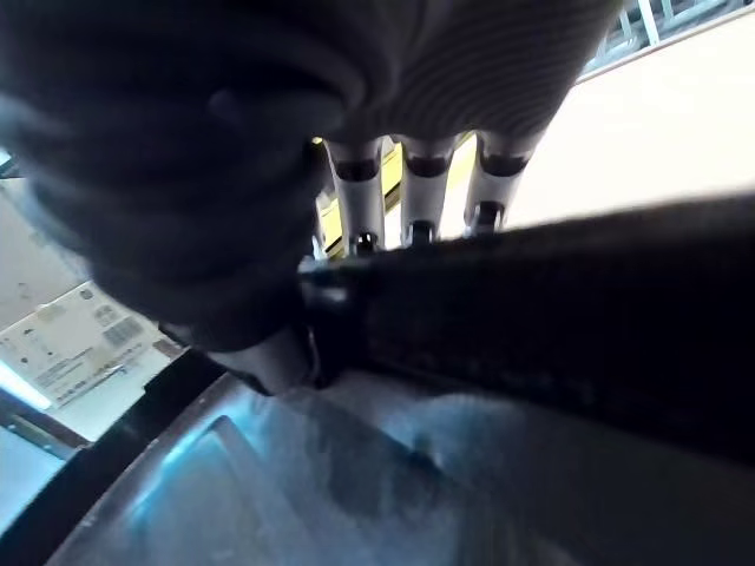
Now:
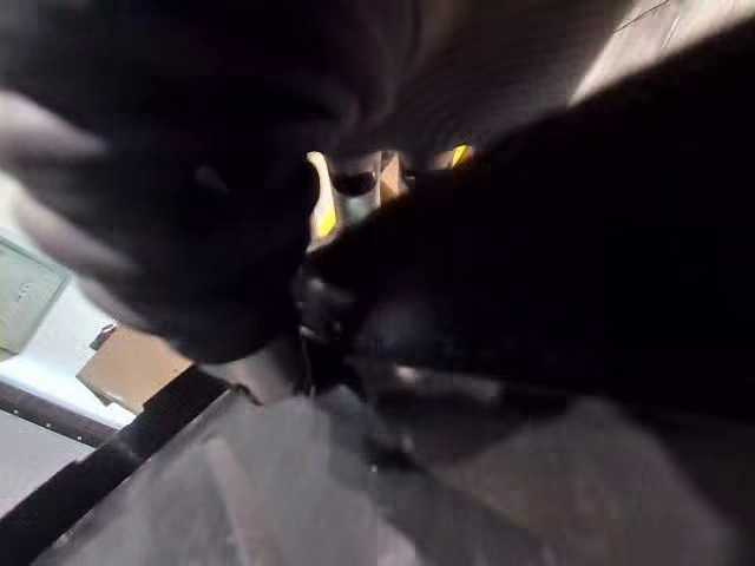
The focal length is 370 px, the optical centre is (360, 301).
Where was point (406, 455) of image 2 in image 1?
moved
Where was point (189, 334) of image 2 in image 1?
on the gripper
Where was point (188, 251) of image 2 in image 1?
on the gripper
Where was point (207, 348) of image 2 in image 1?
on the gripper
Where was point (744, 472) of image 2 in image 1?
on the gripper
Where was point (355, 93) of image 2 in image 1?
on the gripper
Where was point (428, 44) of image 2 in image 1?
on the gripper
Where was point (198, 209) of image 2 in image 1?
on the gripper
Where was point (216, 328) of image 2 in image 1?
on the gripper
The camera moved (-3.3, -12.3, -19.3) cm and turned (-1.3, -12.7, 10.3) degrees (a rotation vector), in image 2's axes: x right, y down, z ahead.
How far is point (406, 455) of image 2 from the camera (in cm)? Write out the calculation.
In image 1: it moved, so can't triangulate
Depth by eye ≈ 8.6 cm
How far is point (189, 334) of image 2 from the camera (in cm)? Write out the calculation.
In image 1: it moves with the camera, so can't triangulate
Depth by eye ≈ 7.2 cm
